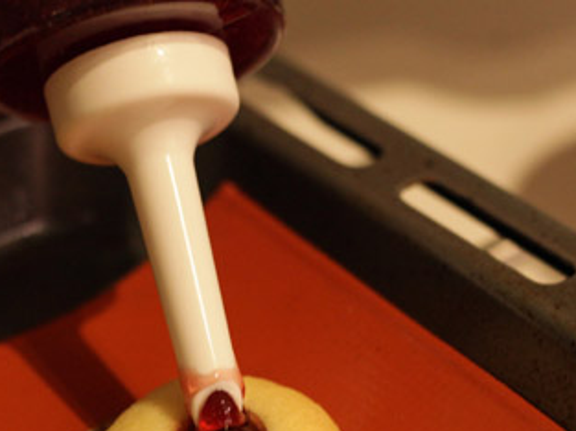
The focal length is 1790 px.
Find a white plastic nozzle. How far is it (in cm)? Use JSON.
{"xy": [159, 172], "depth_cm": 31.3}
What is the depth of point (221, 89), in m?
0.309
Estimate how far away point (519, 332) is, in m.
0.329
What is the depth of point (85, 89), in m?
0.304
